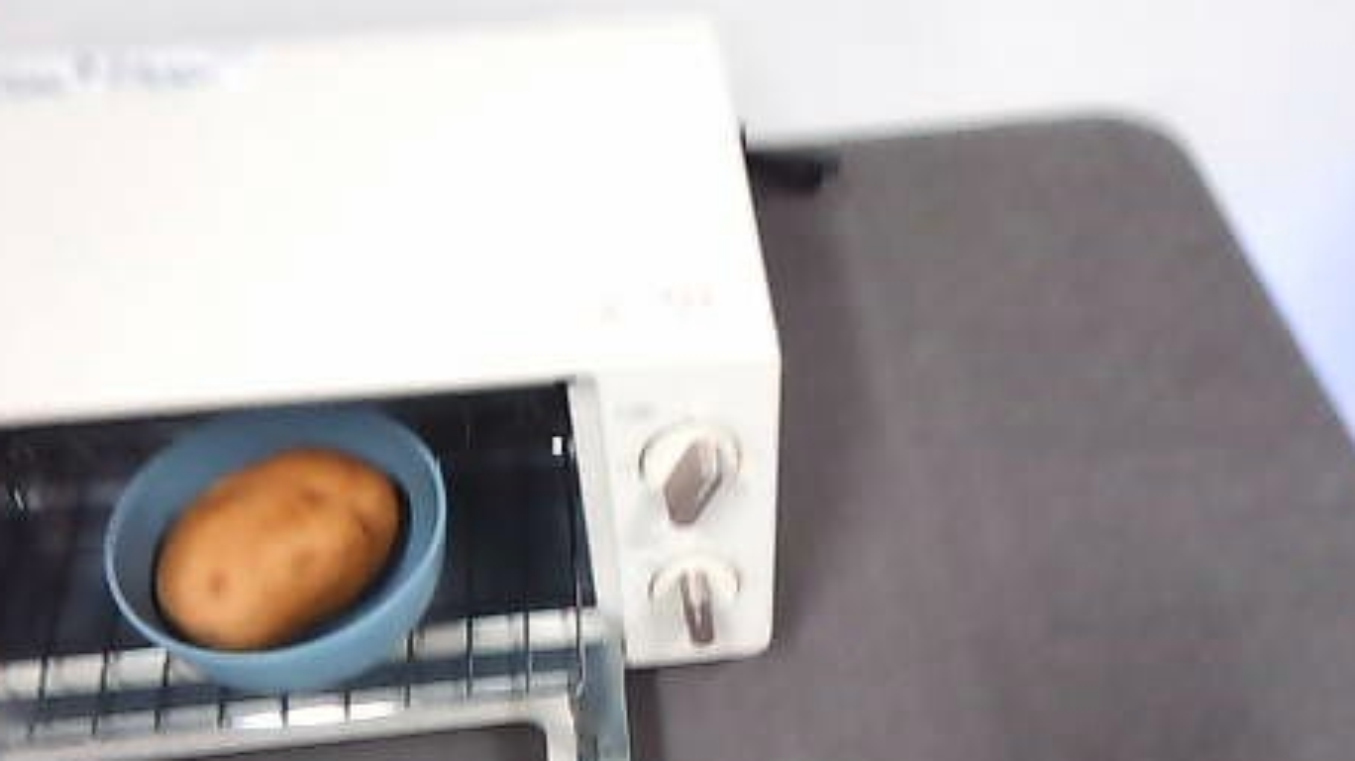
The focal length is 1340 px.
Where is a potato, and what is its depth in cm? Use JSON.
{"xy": [280, 545], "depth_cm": 49.0}
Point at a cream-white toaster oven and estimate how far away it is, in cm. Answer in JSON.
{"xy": [54, 257], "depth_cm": 47.1}
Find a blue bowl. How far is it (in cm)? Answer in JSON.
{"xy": [233, 441], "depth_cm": 51.2}
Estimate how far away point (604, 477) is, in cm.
48.6
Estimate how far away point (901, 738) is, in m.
0.593
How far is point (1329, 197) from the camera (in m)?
0.986
